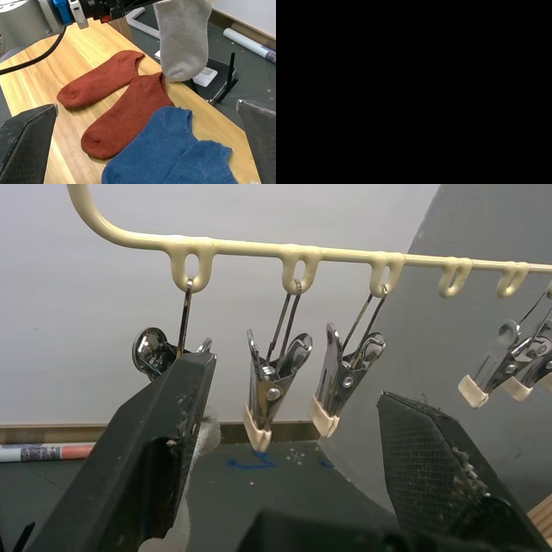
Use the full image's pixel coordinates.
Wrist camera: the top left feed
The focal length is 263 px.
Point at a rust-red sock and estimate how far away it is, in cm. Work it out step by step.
Location: (100, 79)
Opposite edges: (63, 105), (144, 55)
Size in the image = sqrt((144 - 63)^2 + (105 - 55)^2) = 95 px
Actual size ≈ 19.1 cm
Depth = focal length * actual size / size in the image = 263 * 19.1 / 95 = 52.9 cm
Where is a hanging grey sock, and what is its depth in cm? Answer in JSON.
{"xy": [181, 37], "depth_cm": 39.7}
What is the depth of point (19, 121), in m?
0.078
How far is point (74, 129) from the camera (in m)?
0.462
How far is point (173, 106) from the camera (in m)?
0.432
